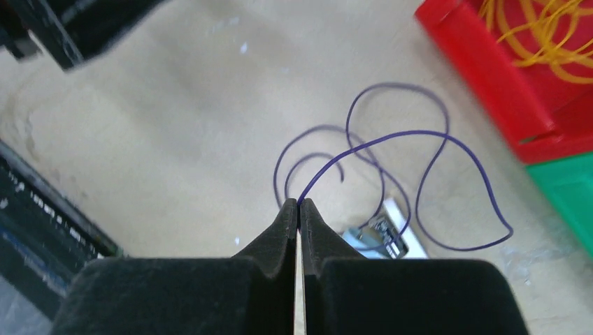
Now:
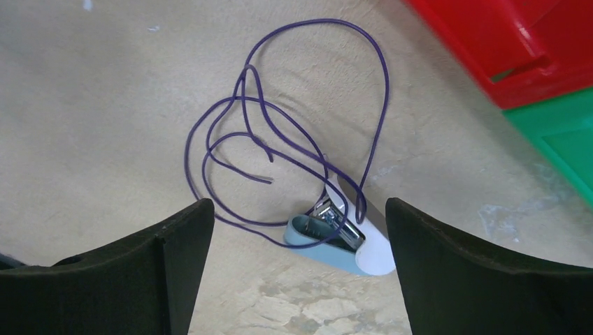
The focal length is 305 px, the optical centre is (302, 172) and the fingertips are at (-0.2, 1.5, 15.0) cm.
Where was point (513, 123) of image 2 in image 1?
[532, 177]
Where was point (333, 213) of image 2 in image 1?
[386, 225]
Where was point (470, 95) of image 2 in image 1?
[500, 156]
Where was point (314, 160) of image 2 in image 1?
[375, 186]
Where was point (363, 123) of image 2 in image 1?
[417, 162]
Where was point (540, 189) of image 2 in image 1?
[549, 240]
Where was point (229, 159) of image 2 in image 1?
[310, 172]
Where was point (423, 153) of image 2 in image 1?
[460, 194]
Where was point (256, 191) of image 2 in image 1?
[322, 202]
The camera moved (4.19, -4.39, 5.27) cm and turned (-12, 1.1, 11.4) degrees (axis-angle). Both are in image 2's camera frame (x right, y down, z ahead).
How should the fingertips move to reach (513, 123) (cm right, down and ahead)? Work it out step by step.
Same point in image 1: (532, 177)
Lens distortion: small
Without the rotation = (532, 177) rotated by (12, -1.1, -11.4) degrees = (521, 67)
Parallax in y = 67 - 123 = -56 px
Pixels from centre = 67 - 172 = -105 px
Depth = (focal length * move down - pixels from centre * move ahead) / parallax = (305 * (-4.39) - (-105) * 5.27) / (-56) = (-1338.95 - (-553.35)) / (-56) = -785.6 / (-56) = 14.0 cm
Right of the camera = (x - centre x) * depth / focal length = (513 - 302) * 14.0 / 305 = 9.7 cm
Down from the camera = (y - centre y) * depth / focal length = (123 - 172) * 14.0 / 305 = -2.2 cm
From the fingertips = (right, down, depth) - fingertips = (9.7, -2.2, 14.0) - (-0.2, 1.5, 15.0) = (9.9, -3.7, -1.0) cm
Between the fingers? no
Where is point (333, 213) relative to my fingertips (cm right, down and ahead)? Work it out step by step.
Same point in image 1: (386, 225)
Lens distortion: small
Without the rotation = (386, 225) rotated by (12, -1.1, -11.4) degrees = (381, 144)
Parallax in y = 144 - 213 = -69 px
Pixels from centre = 144 - 172 = -28 px
Depth = (focal length * move down - pixels from centre * move ahead) / parallax = (305 * (-4.39) - (-28) * 5.27) / (-69) = (-1338.95 - (-147.56)) / (-69) = -1191.39 / (-69) = 17.3 cm
Right of the camera = (x - centre x) * depth / focal length = (333 - 302) * 17.3 / 305 = 1.8 cm
Down from the camera = (y - centre y) * depth / focal length = (213 - 172) * 17.3 / 305 = 2.3 cm
From the fingertips = (right, down, depth) - fingertips = (1.8, 2.3, 17.3) - (-0.2, 1.5, 15.0) = (2.0, 0.8, 2.3) cm
Between the fingers? no
